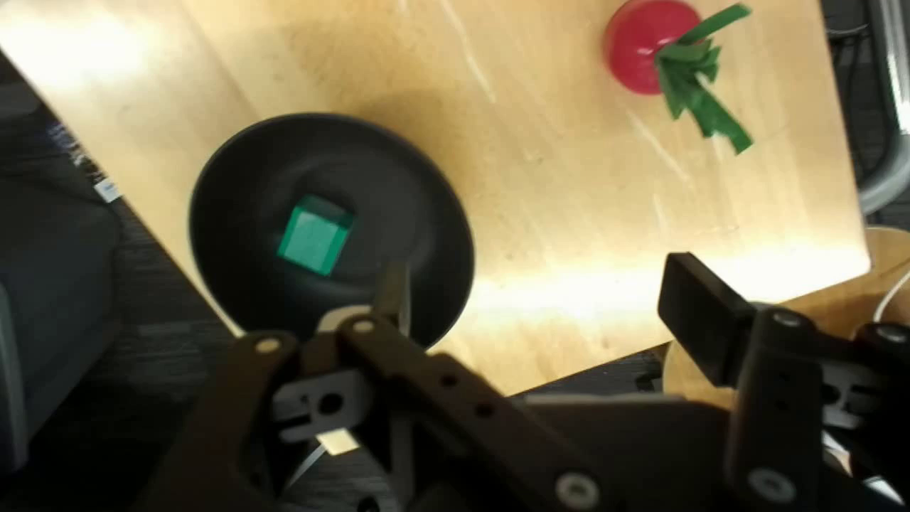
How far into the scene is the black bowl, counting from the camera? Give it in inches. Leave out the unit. 13.5
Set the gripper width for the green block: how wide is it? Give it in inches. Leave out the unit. 1.5
